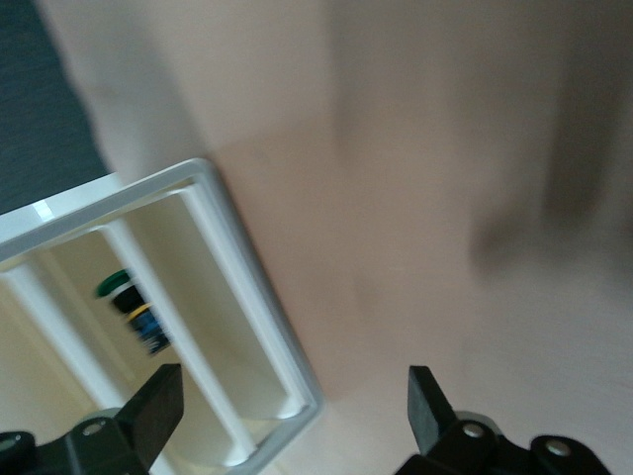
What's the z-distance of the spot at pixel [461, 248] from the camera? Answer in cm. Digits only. 16.8
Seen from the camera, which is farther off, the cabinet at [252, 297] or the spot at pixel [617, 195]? cabinet at [252, 297]
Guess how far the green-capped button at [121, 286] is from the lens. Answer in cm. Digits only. 33.5
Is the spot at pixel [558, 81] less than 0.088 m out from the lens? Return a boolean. false
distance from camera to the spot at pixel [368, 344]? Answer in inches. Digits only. 10.8
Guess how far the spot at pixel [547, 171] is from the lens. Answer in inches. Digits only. 4.9
